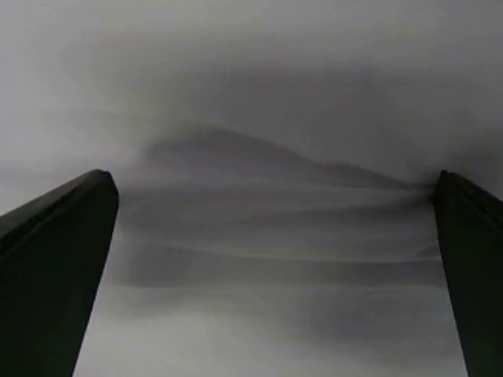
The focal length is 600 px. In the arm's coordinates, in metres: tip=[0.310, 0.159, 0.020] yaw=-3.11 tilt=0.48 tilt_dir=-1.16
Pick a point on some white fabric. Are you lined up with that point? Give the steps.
White fabric: pixel (274, 63)
Spot straight below the gripper: (282, 170)
Error right in the picture ≈ -0.002 m
Error up in the picture ≈ 0.029 m
Picture right, in the arm's axes = (cos(yaw), sin(yaw)) = (cos(-3.11), sin(-3.11)) = (-1.000, -0.032)
Picture up, in the arm's axes = (-sin(yaw), cos(yaw)) = (0.032, -1.000)
Move = error right × picture right + error up × picture up = -0.002 × (-1.000, -0.032) + 0.029 × (0.032, -1.000) = (0.003, -0.029) m
Goal = tip + move = (0.310, 0.159) + (0.003, -0.029) = (0.313, 0.130) m
Length of the move = √(0.003² + (-0.029)²) = 0.029 m
Lined up (within 0.02 m)? 0.029 ≥ 0.02, so no
